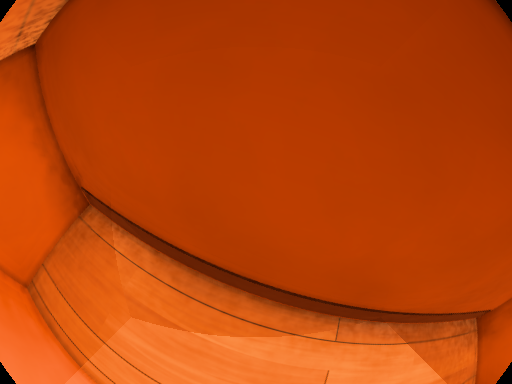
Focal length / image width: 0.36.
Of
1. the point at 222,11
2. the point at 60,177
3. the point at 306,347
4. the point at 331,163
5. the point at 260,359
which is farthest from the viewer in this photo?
the point at 60,177

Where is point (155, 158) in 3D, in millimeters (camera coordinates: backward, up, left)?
(-311, 63, 190)

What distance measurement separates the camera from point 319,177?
9.00 inches

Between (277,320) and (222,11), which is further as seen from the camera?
(277,320)

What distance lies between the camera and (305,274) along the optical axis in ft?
1.342

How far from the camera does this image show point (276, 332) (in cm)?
55.2

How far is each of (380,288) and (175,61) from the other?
0.630 metres

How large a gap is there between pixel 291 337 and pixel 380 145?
27.77 inches

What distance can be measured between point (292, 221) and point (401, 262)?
10.17 inches

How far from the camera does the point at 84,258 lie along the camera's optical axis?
584 mm

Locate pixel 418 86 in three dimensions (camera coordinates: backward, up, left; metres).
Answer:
(-0.113, 0.106, -0.164)

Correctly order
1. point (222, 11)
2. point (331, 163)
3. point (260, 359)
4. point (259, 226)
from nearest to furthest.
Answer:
point (222, 11), point (331, 163), point (259, 226), point (260, 359)

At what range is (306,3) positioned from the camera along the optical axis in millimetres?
103

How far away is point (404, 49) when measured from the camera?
0.097 meters

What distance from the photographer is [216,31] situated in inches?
5.69

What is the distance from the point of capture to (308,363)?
1.508ft

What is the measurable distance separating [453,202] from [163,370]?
2.945 feet

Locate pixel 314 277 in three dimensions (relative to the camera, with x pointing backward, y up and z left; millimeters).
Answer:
(-407, -211, -144)

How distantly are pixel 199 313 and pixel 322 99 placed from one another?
2.421ft

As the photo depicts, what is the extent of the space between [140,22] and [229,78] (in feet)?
0.569

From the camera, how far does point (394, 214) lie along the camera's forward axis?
220 mm

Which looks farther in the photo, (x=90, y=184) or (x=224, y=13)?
(x=90, y=184)

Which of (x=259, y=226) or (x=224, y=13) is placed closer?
(x=224, y=13)
